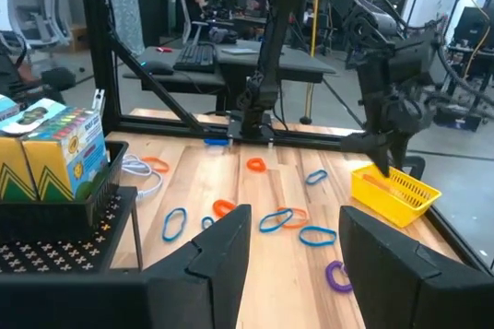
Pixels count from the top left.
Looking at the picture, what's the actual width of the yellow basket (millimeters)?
Approx. 150 millimetres.
